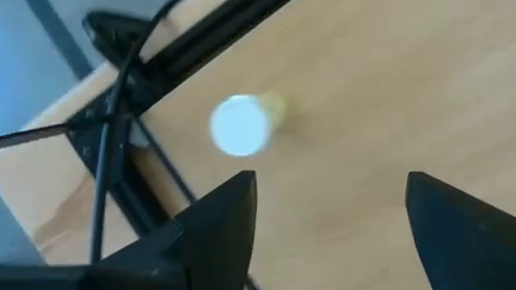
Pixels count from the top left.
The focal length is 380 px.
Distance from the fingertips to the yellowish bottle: 7 centimeters.
